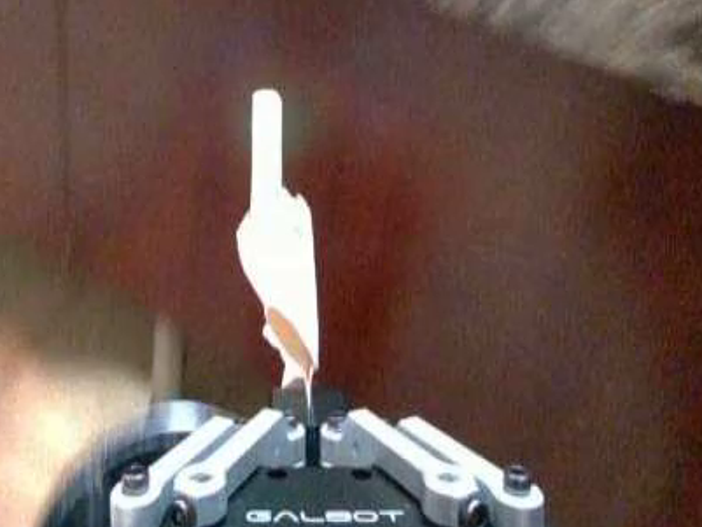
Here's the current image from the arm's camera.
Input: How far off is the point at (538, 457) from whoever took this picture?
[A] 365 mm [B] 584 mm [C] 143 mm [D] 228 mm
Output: B
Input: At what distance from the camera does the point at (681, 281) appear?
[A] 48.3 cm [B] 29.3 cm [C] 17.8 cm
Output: A
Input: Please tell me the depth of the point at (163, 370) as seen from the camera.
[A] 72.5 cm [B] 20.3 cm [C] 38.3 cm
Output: A
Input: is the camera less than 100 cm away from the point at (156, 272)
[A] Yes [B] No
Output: A
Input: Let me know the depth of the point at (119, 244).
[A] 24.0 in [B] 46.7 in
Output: A
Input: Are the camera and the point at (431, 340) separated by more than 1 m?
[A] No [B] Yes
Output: A
